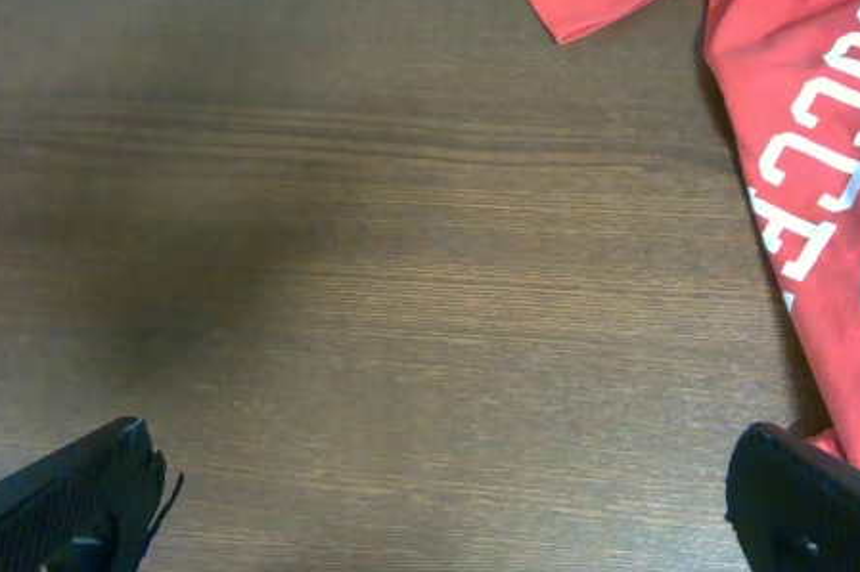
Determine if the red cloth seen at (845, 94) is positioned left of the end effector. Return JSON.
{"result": false}
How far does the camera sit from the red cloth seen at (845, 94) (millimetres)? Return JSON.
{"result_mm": 325}
